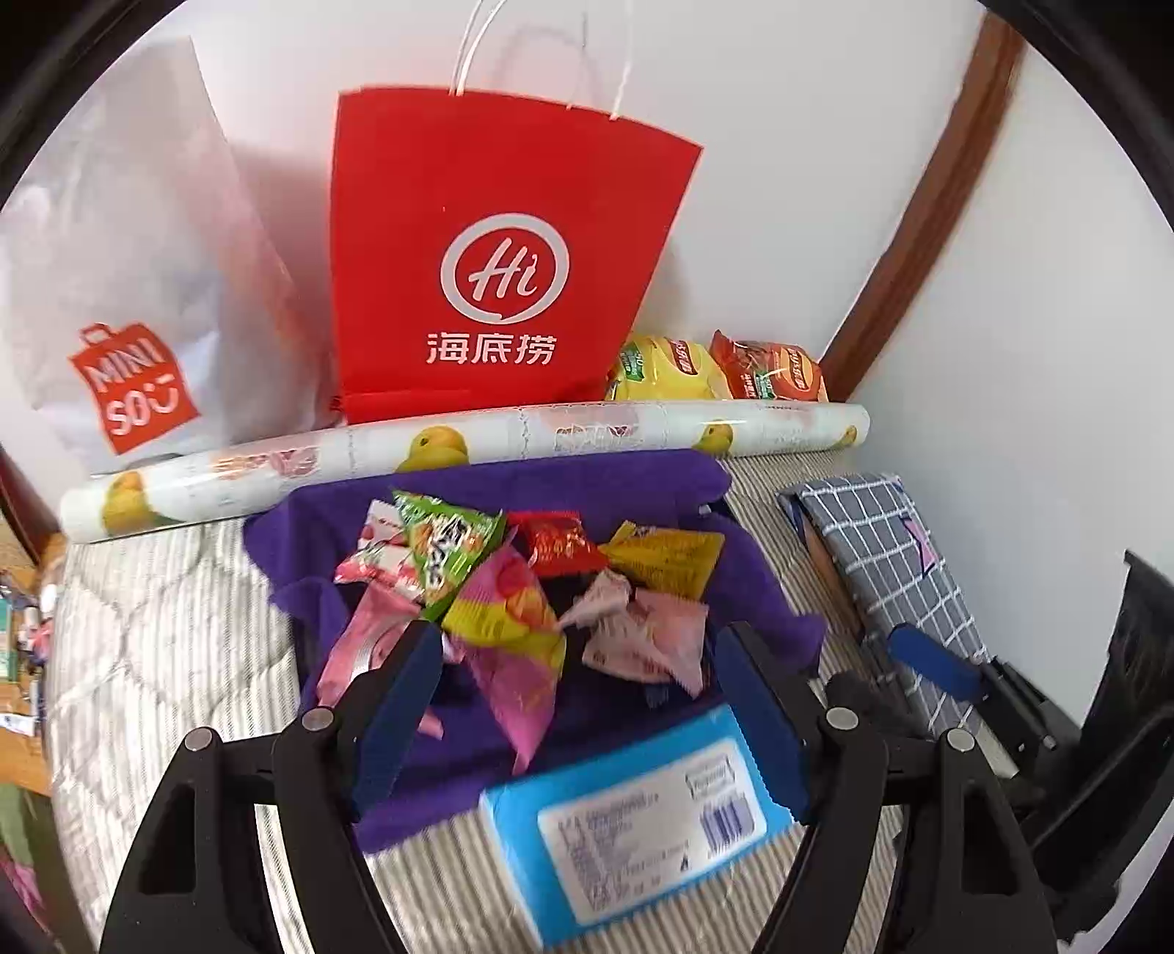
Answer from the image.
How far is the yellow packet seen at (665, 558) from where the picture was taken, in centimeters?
Roughly 29.4 centimeters.

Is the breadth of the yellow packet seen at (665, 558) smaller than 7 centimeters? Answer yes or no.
Yes.

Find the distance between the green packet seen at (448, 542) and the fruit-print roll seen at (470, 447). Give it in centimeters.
Roughly 9.0 centimeters.

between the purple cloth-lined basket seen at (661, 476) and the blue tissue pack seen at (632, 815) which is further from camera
The purple cloth-lined basket.

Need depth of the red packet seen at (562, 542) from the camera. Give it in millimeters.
Roughly 294 millimeters.

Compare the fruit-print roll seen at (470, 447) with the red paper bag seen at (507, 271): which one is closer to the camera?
The red paper bag.

